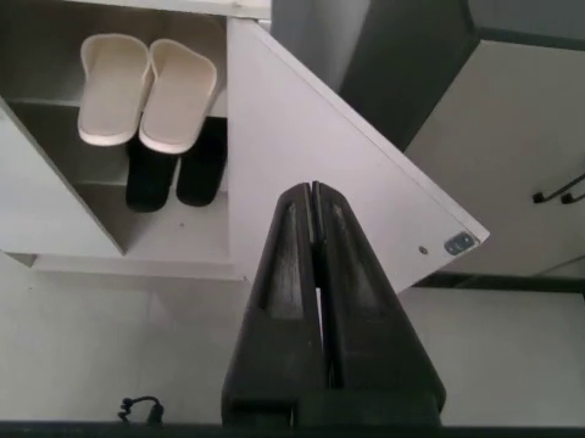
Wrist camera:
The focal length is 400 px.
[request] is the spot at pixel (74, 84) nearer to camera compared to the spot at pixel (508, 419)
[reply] Yes.
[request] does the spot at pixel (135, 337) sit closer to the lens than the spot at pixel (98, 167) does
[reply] No.
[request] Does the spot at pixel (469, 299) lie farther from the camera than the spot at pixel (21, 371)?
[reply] Yes.
